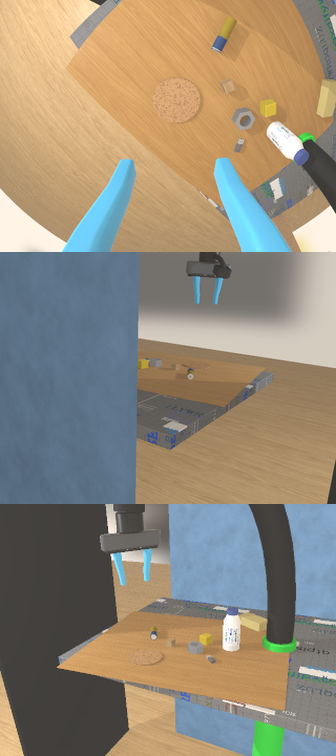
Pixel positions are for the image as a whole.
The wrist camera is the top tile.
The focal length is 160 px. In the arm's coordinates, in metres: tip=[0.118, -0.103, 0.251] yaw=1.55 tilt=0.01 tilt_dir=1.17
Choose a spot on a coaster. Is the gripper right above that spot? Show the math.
Coaster: pixel (176, 100)
Where the gripper would land: (172, 90)
Error right in the image: about 0.006 m
Error up in the image: about -0.018 m
Image right, in the arm's axes = (cos(yaw), sin(yaw)) = (cos(1.55), sin(1.55)) = (0.021, 1.000)
Image up, in the arm's axes = (-sin(yaw), cos(yaw)) = (-1.000, 0.021)
Move = error right * image right + error up * image up = 0.006 * (0.021, 1.000) + (-0.018) * (-1.000, 0.021) = (0.018, 0.006) m
Target = tip + move = (0.118, -0.103) + (0.018, 0.006) = (0.136, -0.097) m
Length of the move = sqrt(0.018^2 + 0.006^2) = 0.019 m
Lined up (within 0.02 m)? 0.019 < 0.02, so yes
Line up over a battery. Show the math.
Battery: pixel (224, 34)
Where the gripper would land: (172, 90)
Error right in the image: about 0.085 m
Error up in the image: about 0.100 m
Image right, in the arm's axes = (cos(yaw), sin(yaw)) = (cos(1.55), sin(1.55)) = (0.021, 1.000)
Image up, in the arm's axes = (-sin(yaw), cos(yaw)) = (-1.000, 0.021)
Move = error right * image right + error up * image up = 0.085 * (0.021, 1.000) + 0.100 * (-1.000, 0.021) = (-0.098, 0.087) m
Target = tip + move = (0.118, -0.103) + (-0.098, 0.087) = (0.020, -0.016) m
Length of the move = sqrt((-0.098)^2 + 0.087^2) = 0.131 m
Already lined up (within 0.02 m)? 0.131 >= 0.02, so no
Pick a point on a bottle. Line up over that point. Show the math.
Bottle: pixel (287, 142)
Where the gripper would land: (172, 90)
Error right in the image: about 0.217 m
Error up in the image: about -0.078 m
Image right, in the arm's axes = (cos(yaw), sin(yaw)) = (cos(1.55), sin(1.55)) = (0.021, 1.000)
Image up, in the arm's axes = (-sin(yaw), cos(yaw)) = (-1.000, 0.021)
Move = error right * image right + error up * image up = 0.217 * (0.021, 1.000) + (-0.078) * (-1.000, 0.021) = (0.083, 0.215) m
Target = tip + move = (0.118, -0.103) + (0.083, 0.215) = (0.201, 0.112) m
Length of the move = sqrt(0.083^2 + 0.215^2) = 0.230 m
Already lined up (within 0.02 m)? 0.230 >= 0.02, so no
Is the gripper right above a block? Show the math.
Block: pixel (268, 107)
Where the gripper would land: (172, 90)
Error right in the image: about 0.183 m
Error up in the image: about -0.026 m
Image right, in the arm's axes = (cos(yaw), sin(yaw)) = (cos(1.55), sin(1.55)) = (0.021, 1.000)
Image up, in the arm's axes = (-sin(yaw), cos(yaw)) = (-1.000, 0.021)
Move = error right * image right + error up * image up = 0.183 * (0.021, 1.000) + (-0.026) * (-1.000, 0.021) = (0.030, 0.182) m
Target = tip + move = (0.118, -0.103) + (0.030, 0.182) = (0.148, 0.079) m
Length of the move = sqrt(0.030^2 + 0.182^2) = 0.184 m
Lined up (within 0.02 m)? 0.184 >= 0.02, so no
